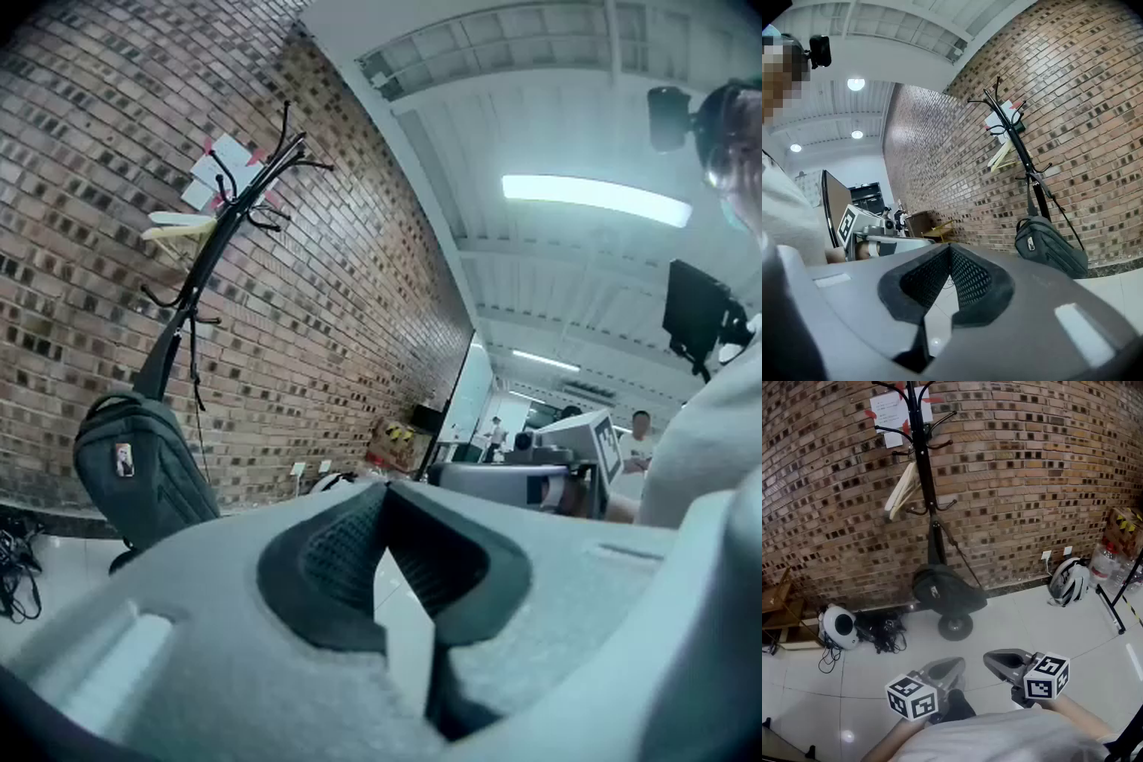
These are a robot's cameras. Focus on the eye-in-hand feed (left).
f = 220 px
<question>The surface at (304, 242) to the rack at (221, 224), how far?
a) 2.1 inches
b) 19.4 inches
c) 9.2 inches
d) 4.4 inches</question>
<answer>b</answer>
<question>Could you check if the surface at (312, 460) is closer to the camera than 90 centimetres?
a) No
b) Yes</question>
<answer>a</answer>
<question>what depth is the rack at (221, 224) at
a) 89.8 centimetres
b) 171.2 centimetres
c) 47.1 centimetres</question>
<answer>c</answer>
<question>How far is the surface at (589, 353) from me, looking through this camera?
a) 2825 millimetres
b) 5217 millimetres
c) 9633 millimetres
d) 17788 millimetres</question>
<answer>a</answer>
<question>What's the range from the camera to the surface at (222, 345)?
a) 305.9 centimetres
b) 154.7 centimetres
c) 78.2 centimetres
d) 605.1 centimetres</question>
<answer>c</answer>
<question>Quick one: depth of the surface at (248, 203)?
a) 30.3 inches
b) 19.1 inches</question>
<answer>b</answer>
